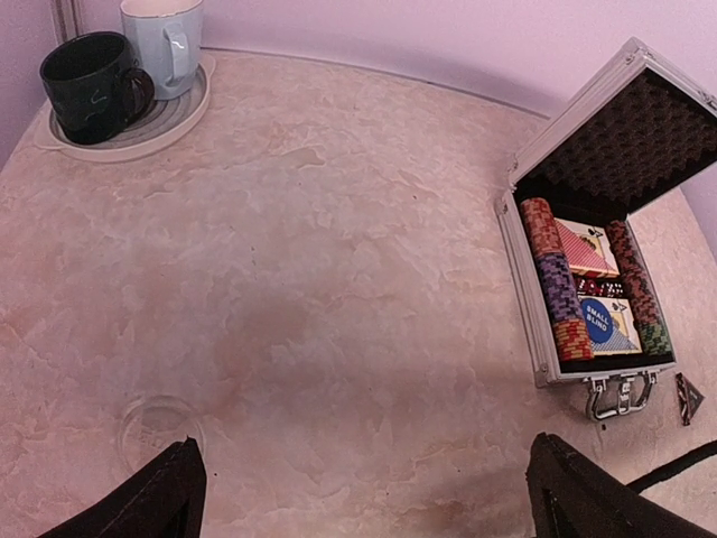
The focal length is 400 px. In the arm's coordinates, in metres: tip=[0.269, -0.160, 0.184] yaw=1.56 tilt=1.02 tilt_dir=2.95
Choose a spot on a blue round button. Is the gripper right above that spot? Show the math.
Blue round button: pixel (598, 318)
Spot straight below the gripper: (293, 476)
Gap right in the image ≈ 0.288 m
Gap up in the image ≈ 0.126 m
Image right, in the arm's axes = (cos(yaw), sin(yaw)) = (cos(1.56), sin(1.56)) = (0.011, 1.000)
Image up, in the arm's axes = (-sin(yaw), cos(yaw)) = (-1.000, 0.011)
Move = gap right × image right + gap up × image up = 0.288 × (0.011, 1.000) + 0.126 × (-1.000, 0.011) = (-0.123, 0.289) m
Target = tip + move = (0.269, -0.160) + (-0.123, 0.289) = (0.146, 0.129) m
Distance to move = √((-0.123)² + 0.289²) = 0.314 m
Lined up (within 0.02 m)? 0.314 ≥ 0.02, so no
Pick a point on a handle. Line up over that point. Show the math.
Handle: pixel (138, 86)
Spot straight below the gripper: (293, 476)
Gap right in the image ≈ -0.171 m
Gap up in the image ≈ 0.285 m
Image right, in the arm's axes = (cos(yaw), sin(yaw)) = (cos(1.56), sin(1.56)) = (0.011, 1.000)
Image up, in the arm's axes = (-sin(yaw), cos(yaw)) = (-1.000, 0.011)
Move = gap right × image right + gap up × image up = -0.171 × (0.011, 1.000) + 0.285 × (-1.000, 0.011) = (-0.287, -0.168) m
Target = tip + move = (0.269, -0.160) + (-0.287, -0.168) = (-0.018, -0.328) m
Distance to move = √((-0.287)² + (-0.168)²) = 0.333 m
Already lined up (within 0.02 m)? 0.333 ≥ 0.02, so no
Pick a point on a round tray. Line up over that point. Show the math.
Round tray: pixel (173, 118)
Spot straight below the gripper: (293, 476)
Gap right in the image ≈ -0.150 m
Gap up in the image ≈ 0.316 m
Image right, in the arm's axes = (cos(yaw), sin(yaw)) = (cos(1.56), sin(1.56)) = (0.011, 1.000)
Image up, in the arm's axes = (-sin(yaw), cos(yaw)) = (-1.000, 0.011)
Move = gap right × image right + gap up × image up = -0.150 × (0.011, 1.000) + 0.316 × (-1.000, 0.011) = (-0.318, -0.147) m
Target = tip + move = (0.269, -0.160) + (-0.318, -0.147) = (-0.049, -0.307) m
Distance to move = √((-0.318)² + (-0.147)²) = 0.350 m
Already lined up (within 0.02 m)? 0.350 ≥ 0.02, so no
